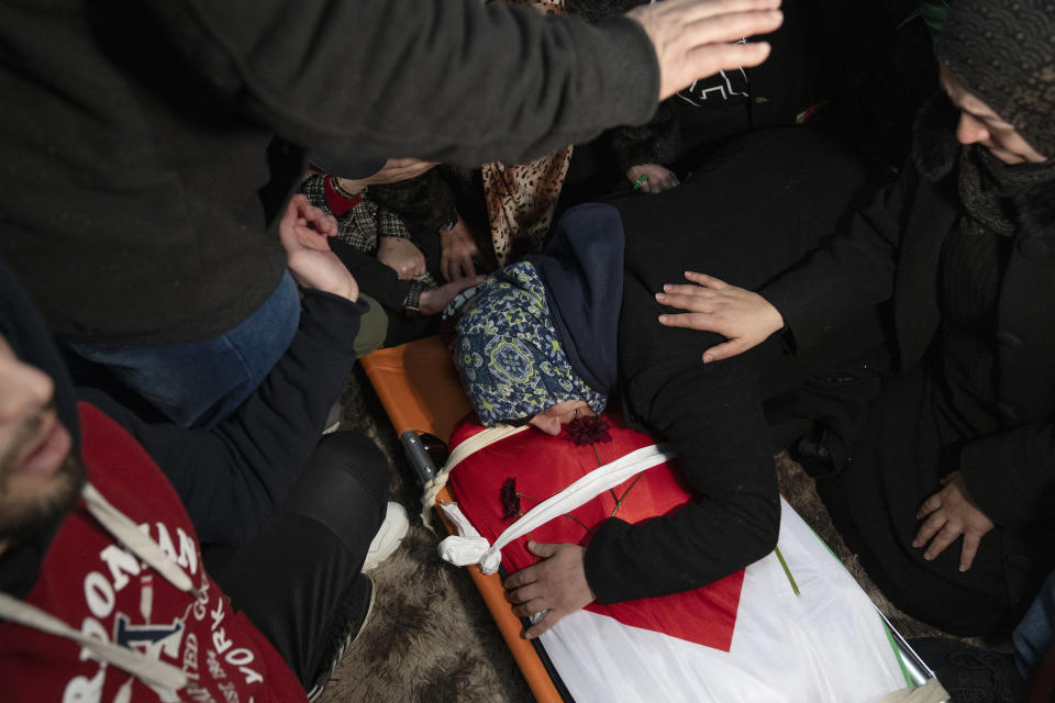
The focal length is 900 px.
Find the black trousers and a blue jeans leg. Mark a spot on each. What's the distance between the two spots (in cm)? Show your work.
Black trousers: at (309, 553), depth ≈ 137.5 cm
Blue jeans leg: at (206, 361), depth ≈ 116.4 cm
Gap in the image plane ≈ 30.5 cm
Depth gap = 137.5 − 116.4 = 21.1 cm
Distance = √(gap in the image plane² + depth gap²) = √(30.5² + 21.1²) = 37.1 cm
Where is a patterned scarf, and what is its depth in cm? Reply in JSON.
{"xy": [515, 352], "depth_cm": 145.3}
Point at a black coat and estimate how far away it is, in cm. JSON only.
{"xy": [721, 391], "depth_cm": 144.4}
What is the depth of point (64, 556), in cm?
91.3
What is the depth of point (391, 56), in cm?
82.0
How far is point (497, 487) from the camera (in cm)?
164.0
